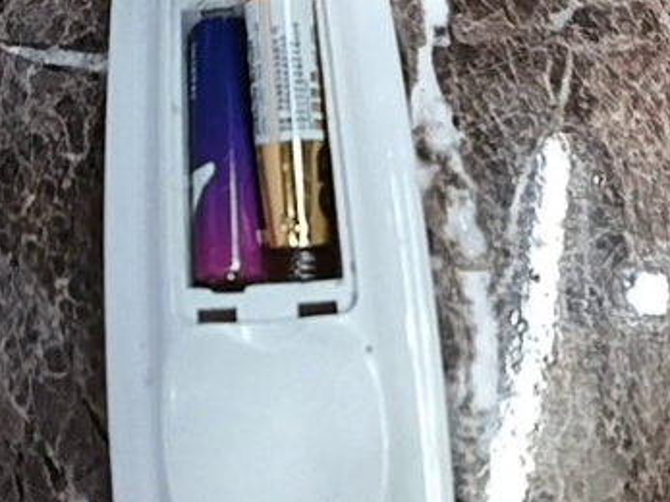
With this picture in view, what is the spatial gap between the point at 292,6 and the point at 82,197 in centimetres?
5.0

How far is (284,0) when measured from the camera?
9.7 cm

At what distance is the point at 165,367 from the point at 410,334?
0.111ft

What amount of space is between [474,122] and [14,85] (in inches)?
3.49

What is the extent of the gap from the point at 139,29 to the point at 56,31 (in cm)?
3.1

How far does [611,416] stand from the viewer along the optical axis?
108 millimetres

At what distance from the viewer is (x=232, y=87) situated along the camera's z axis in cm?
9.7

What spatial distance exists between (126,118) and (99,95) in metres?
0.023

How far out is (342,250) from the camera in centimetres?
9.3

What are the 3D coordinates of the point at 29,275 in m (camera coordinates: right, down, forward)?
(-0.053, 0.005, 0.107)

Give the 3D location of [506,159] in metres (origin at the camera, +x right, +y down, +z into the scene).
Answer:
(0.032, -0.017, 0.118)

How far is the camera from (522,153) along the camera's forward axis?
4.68 inches

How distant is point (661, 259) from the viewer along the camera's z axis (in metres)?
0.116

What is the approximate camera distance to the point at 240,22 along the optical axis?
0.100 m

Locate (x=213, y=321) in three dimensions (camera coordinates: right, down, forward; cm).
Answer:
(-1.6, 1.0, 8.8)

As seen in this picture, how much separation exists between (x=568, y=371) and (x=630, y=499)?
0.027 meters

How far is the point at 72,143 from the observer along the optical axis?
11.4 cm

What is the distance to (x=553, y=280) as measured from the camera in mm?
113

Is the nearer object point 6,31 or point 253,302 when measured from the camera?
point 253,302

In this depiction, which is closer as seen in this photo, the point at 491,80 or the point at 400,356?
the point at 400,356

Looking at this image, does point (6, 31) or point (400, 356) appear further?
point (6, 31)
